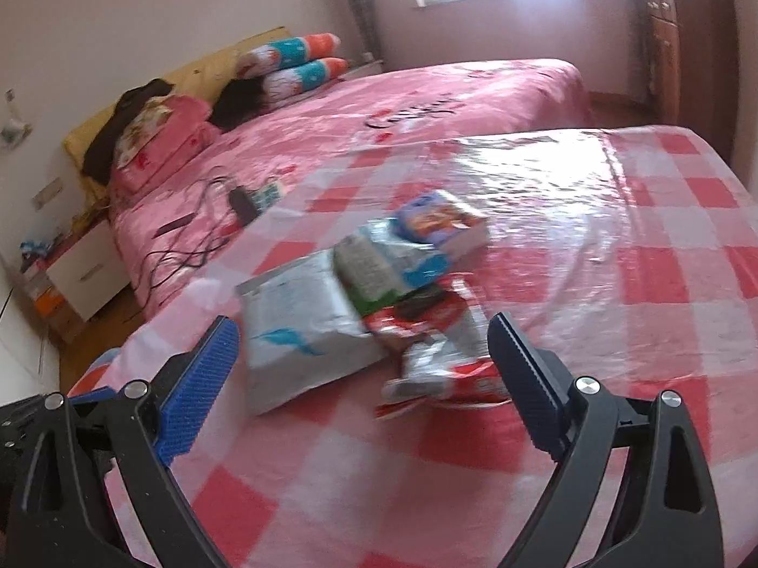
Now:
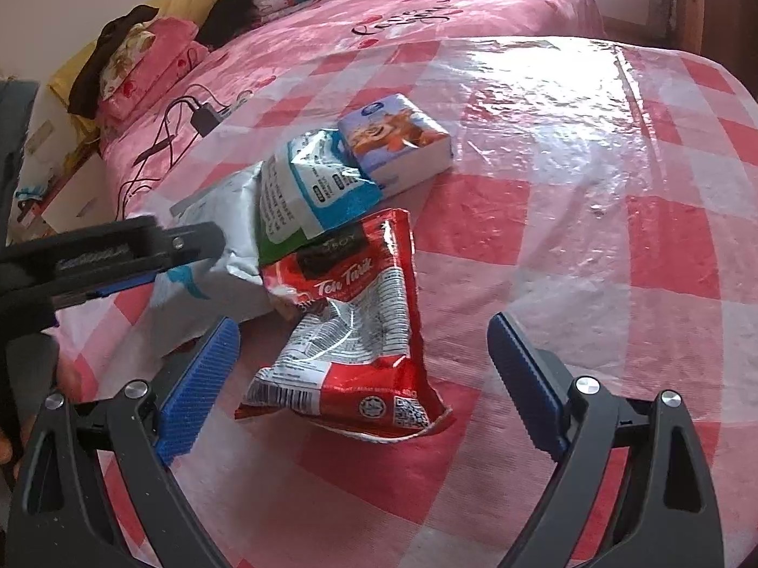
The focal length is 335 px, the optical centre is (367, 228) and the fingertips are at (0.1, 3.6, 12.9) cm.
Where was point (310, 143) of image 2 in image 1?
[380, 227]
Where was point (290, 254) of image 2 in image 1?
[387, 307]
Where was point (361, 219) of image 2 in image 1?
[436, 279]
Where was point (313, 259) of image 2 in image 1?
[409, 308]
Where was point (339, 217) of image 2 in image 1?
[421, 279]
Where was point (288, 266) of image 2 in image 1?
[391, 314]
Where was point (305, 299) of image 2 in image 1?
[410, 334]
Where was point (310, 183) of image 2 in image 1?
[394, 256]
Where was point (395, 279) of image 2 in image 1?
[475, 313]
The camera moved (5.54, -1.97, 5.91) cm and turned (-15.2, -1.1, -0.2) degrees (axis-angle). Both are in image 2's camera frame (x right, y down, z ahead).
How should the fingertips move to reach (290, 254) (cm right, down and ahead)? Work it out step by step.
In image 1: (387, 307)
Lens distortion: small
With the camera's turn undone = (387, 307) rotated by (15.2, 1.1, 0.2) degrees = (393, 217)
Parallax in x = 393 - 290 = 103 px
Pixels from centre = 393 - 367 = 26 px
Depth = (focal length * move right - pixels from centre * move ahead) / parallax = (335 * 5.54 - 26 * 5.91) / 103 = (1855.9 - 153.66) / 103 = 1702.24 / 103 = 16.5 cm
Right of the camera = (x - centre x) * depth / focal length = (290 - 367) * 16.5 / 335 = -3.8 cm
Down from the camera = (y - centre y) * depth / focal length = (254 - 228) * 16.5 / 335 = 1.3 cm
Offset = (right, down, depth) - fingertips = (-3.8, 1.3, 16.5) - (0.1, 3.6, 12.9) = (-3.9, -2.3, 3.6) cm
Would closing now pinch that exact spot? no
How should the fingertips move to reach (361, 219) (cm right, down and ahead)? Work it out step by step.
In image 1: (436, 279)
Lens distortion: small
With the camera's turn undone = (436, 279) rotated by (15.2, 1.1, 0.2) degrees = (442, 190)
Parallax in x = 442 - 361 = 81 px
Pixels from centre = 442 - 367 = 75 px
Depth = (focal length * move right - pixels from centre * move ahead) / parallax = (335 * 5.54 - 75 * 5.91) / 81 = (1855.9 - 443.25) / 81 = 1412.65 / 81 = 17.4 cm
Right of the camera = (x - centre x) * depth / focal length = (361 - 367) * 17.4 / 335 = -0.3 cm
Down from the camera = (y - centre y) * depth / focal length = (219 - 228) * 17.4 / 335 = -0.5 cm
Offset = (right, down, depth) - fingertips = (-0.3, -0.5, 17.4) - (0.1, 3.6, 12.9) = (-0.4, -4.1, 4.5) cm
Would closing now pinch that exact spot? no
